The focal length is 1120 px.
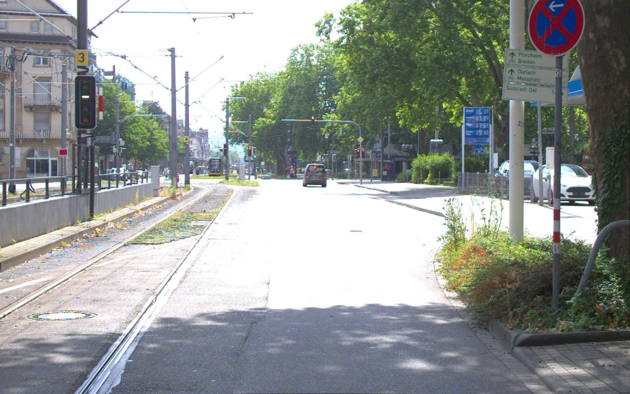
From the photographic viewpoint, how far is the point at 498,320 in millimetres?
10488

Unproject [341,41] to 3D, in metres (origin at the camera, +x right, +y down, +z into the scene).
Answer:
(1.81, -9.50, 71.27)

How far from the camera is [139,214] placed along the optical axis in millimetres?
32268

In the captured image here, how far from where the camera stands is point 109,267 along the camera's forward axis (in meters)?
16.7

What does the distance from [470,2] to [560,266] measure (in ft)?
194

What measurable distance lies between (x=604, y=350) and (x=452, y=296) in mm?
4418

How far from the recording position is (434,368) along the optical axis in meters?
8.74

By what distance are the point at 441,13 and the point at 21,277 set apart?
6619cm

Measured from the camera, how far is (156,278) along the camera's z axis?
15.0m

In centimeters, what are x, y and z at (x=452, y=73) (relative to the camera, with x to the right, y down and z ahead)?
(852, -726, 6882)

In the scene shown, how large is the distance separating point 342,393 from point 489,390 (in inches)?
42.4

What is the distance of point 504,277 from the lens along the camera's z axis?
11.5 meters

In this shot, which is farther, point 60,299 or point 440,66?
point 440,66

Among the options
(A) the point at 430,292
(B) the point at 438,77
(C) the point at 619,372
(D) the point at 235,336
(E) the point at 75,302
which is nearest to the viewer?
(C) the point at 619,372

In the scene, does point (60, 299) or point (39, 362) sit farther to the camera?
point (60, 299)

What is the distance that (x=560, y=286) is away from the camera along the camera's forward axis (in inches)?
409

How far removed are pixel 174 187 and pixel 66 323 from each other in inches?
1565

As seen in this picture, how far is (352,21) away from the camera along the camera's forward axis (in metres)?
71.9

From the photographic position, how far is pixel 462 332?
34.6 feet

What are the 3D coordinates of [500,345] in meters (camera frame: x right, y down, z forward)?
(1.66, 1.34, 9.96)

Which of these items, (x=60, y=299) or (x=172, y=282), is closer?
(x=60, y=299)

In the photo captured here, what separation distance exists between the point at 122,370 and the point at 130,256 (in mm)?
10306

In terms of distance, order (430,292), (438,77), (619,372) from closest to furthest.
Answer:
(619,372), (430,292), (438,77)
